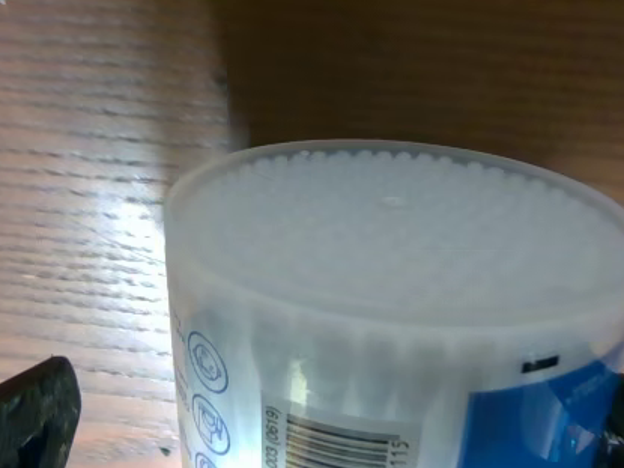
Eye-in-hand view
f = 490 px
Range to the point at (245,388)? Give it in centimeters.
It's roughly 7.4 centimeters from the lens.

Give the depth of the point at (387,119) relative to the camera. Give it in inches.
Approximately 4.5 inches.

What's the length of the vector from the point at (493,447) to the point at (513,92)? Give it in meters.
That's roughly 0.079 meters.

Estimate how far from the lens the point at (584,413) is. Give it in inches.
It's about 3.0 inches away.

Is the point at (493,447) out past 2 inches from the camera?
yes

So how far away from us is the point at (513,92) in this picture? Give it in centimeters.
Approximately 11.2 centimeters.

